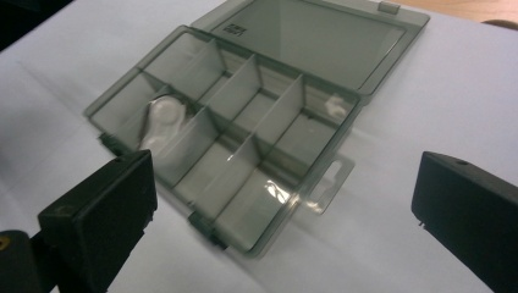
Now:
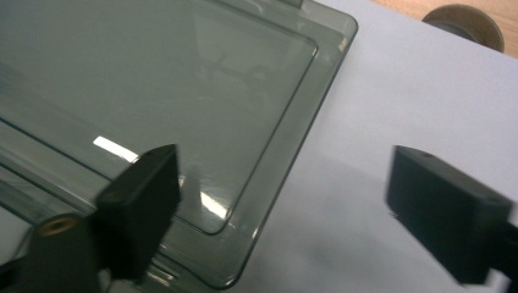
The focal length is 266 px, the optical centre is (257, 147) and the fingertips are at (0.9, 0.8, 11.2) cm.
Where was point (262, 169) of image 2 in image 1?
[372, 79]
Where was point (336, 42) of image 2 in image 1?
[417, 28]
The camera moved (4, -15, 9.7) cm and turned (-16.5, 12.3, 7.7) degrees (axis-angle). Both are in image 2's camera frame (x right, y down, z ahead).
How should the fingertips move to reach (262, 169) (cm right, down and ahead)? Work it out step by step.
In image 1: (372, 79)
Lens distortion: small
Corrected for the turn = (372, 79) rotated by (16.5, -12.3, -7.7) degrees = (303, -16)
Parallax in y = -16 - 169 = -185 px
Pixels from centre = -16 - 147 = -163 px
Depth = (focal length * move down - pixels from centre * move ahead) / parallax = (266 * (-15) - (-163) * 9.7) / (-185) = (-3990 - (-1581.1)) / (-185) = -2408.9 / (-185) = 13.0 cm
Right of the camera = (x - centre x) * depth / focal length = (262 - 257) * 13.0 / 266 = 0.2 cm
Down from the camera = (y - centre y) * depth / focal length = (169 - 147) * 13.0 / 266 = 1.1 cm
From the fingertips = (right, down, depth) - fingertips = (0.2, 1.1, 13.0) - (0.9, 0.8, 11.2) = (-0.7, 0.3, 1.8) cm
Between the fingers? no
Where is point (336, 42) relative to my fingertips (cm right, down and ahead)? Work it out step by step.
In image 1: (417, 28)
Lens distortion: small
Corrected for the turn = (417, 28) rotated by (16.5, -12.3, -7.7) degrees = (346, -81)
Parallax in y = -81 - 42 = -123 px
Pixels from centre = -81 - 147 = -228 px
Depth = (focal length * move down - pixels from centre * move ahead) / parallax = (266 * (-15) - (-228) * 9.7) / (-123) = (-3990 - (-2211.6)) / (-123) = -1778.4 / (-123) = 14.5 cm
Right of the camera = (x - centre x) * depth / focal length = (336 - 257) * 14.5 / 266 = 4.3 cm
Down from the camera = (y - centre y) * depth / focal length = (42 - 147) * 14.5 / 266 = -5.7 cm
From the fingertips = (right, down, depth) - fingertips = (4.3, -5.7, 14.5) - (0.9, 0.8, 11.2) = (3.4, -6.5, 3.3) cm
Between the fingers? no
